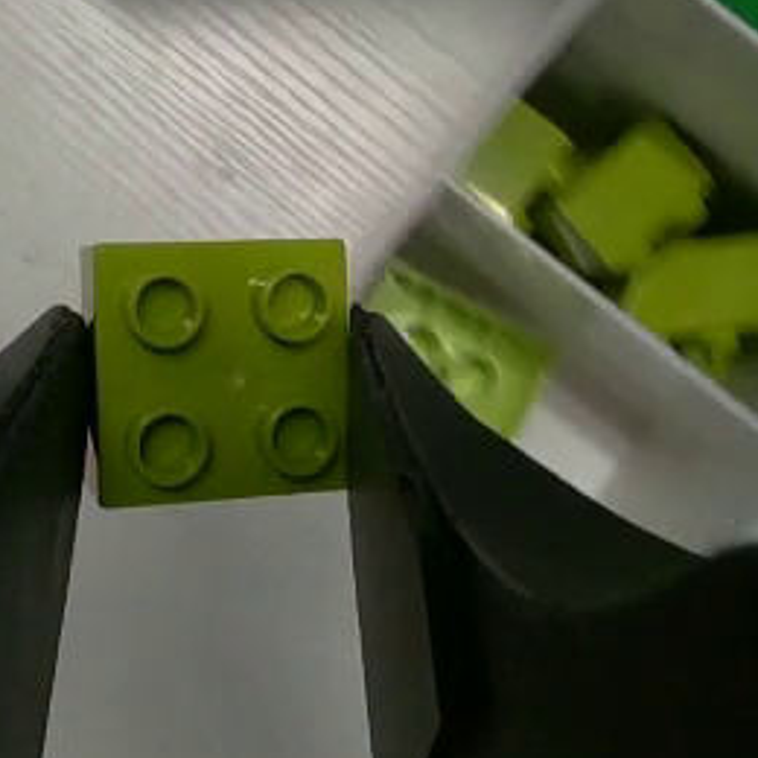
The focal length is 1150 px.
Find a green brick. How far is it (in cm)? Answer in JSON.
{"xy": [220, 336], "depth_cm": 13.9}
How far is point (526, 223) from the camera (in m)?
0.262
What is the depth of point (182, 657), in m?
0.301
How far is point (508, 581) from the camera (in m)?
0.064
